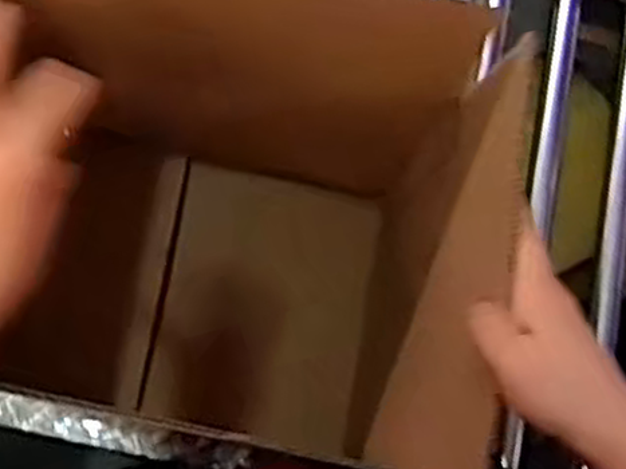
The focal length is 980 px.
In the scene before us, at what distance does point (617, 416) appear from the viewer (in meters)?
0.489

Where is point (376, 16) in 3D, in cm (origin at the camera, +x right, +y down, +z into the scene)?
(3.6, -12.9, 57.3)

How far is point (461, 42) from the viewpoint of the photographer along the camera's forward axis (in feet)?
1.954

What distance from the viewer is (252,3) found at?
602 mm

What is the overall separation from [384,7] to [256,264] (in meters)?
0.459

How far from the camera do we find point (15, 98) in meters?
0.446

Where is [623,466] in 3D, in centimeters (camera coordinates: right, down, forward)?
(14.5, 10.8, 48.0)

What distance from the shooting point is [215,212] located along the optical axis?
3.193ft

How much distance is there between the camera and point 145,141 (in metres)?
0.957

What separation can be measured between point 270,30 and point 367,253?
401 mm

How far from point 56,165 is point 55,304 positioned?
0.534m

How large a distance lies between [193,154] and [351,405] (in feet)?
0.964

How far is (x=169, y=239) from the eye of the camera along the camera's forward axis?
96.9 cm

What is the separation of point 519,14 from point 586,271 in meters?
0.296

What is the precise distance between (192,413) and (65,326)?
152mm

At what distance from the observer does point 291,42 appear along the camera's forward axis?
621mm

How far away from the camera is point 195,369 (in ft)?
3.051

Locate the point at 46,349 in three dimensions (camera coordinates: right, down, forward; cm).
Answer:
(-26.2, 11.1, 94.5)
